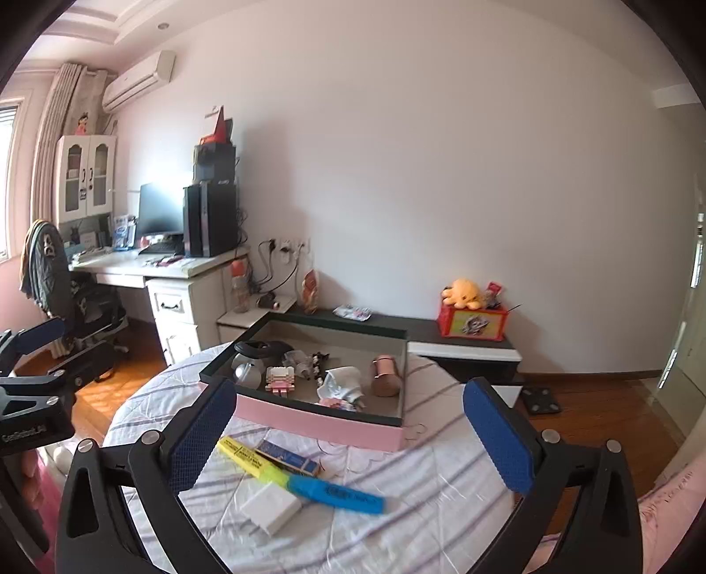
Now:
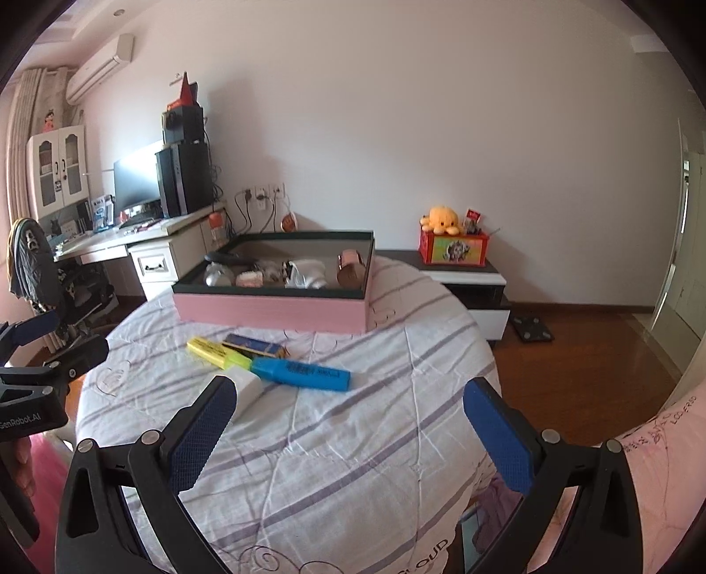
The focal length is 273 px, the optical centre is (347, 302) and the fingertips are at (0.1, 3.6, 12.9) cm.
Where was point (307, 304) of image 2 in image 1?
[342, 423]
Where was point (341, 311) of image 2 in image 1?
[376, 433]
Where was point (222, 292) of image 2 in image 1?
[254, 396]
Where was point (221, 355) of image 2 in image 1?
[255, 466]
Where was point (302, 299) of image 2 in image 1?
[337, 418]
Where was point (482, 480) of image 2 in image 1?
out of view
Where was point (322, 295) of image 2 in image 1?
[358, 418]
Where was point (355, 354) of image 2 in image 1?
[388, 477]
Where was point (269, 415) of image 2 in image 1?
[308, 533]
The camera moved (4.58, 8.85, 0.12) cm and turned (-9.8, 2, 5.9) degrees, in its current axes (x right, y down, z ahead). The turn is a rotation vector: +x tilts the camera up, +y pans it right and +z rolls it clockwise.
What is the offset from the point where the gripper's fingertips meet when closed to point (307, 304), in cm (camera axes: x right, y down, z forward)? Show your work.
Same point in image 1: (342, 423)
Lens distortion: too large to triangulate
Depth by eye: about 31.5 cm
Right of the camera = (x - centre x) * depth / focal length = (307 - 347) * 31.5 / 273 = -4.6 cm
Down from the camera = (y - centre y) * depth / focal length = (304 - 302) * 31.5 / 273 = 0.2 cm
Offset = (right, down, depth) - fingertips = (-4.6, 0.2, 31.5) - (0.1, 3.6, 12.9) = (-4.7, -3.4, 18.6) cm
Between the fingers? no
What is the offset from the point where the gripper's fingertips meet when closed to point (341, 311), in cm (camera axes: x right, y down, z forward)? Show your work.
Same point in image 1: (376, 433)
Lens distortion: too large to triangulate
Depth by eye: about 31.4 cm
Right of the camera = (x - centre x) * depth / focal length = (341 - 347) * 31.4 / 273 = -0.7 cm
Down from the camera = (y - centre y) * depth / focal length = (311 - 302) * 31.4 / 273 = 1.0 cm
Offset = (right, down, depth) - fingertips = (-0.7, 1.0, 31.4) - (0.1, 3.6, 12.9) = (-0.8, -2.6, 18.5) cm
Between the fingers? no
